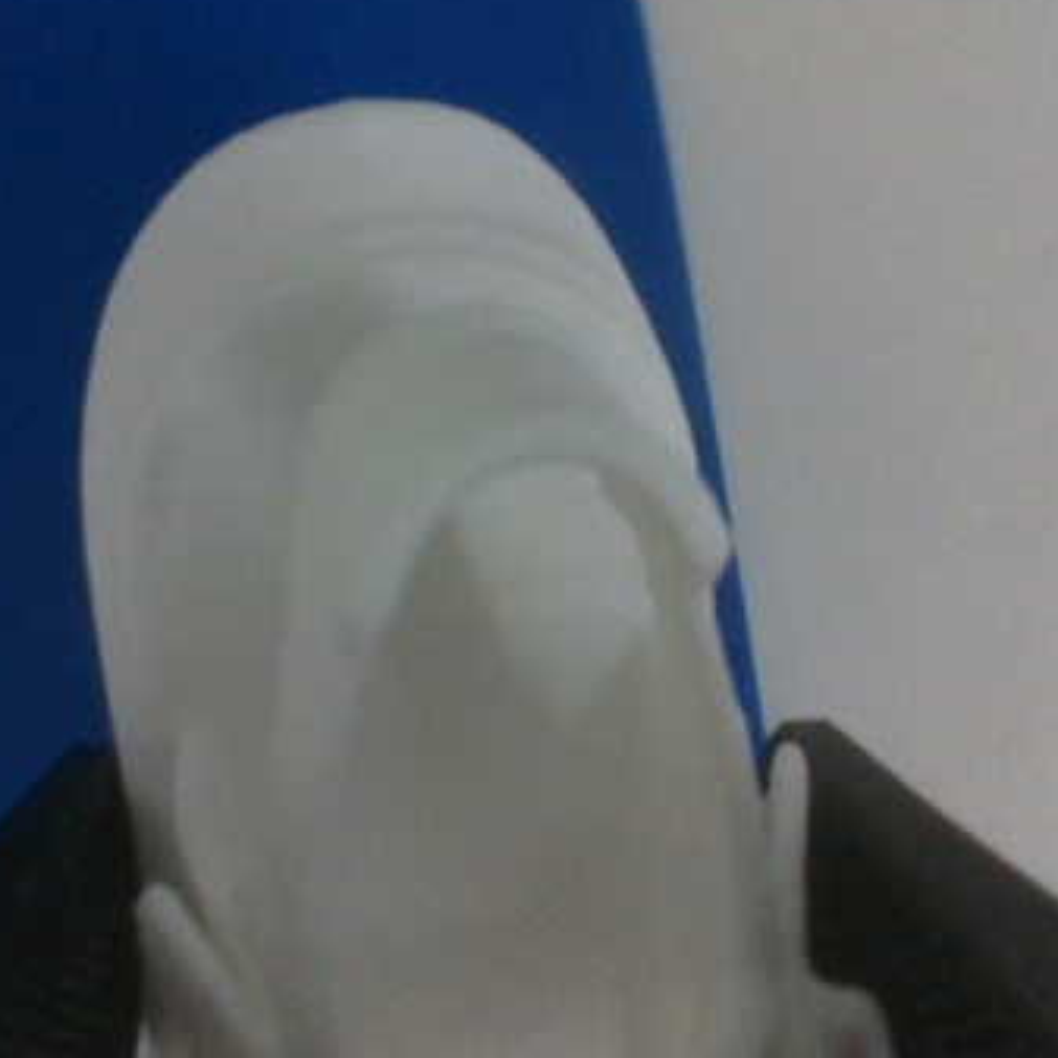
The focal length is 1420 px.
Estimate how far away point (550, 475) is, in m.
0.14
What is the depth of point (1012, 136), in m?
0.15
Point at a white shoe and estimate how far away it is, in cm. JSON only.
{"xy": [466, 871], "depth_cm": 12.9}
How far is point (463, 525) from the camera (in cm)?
13.2
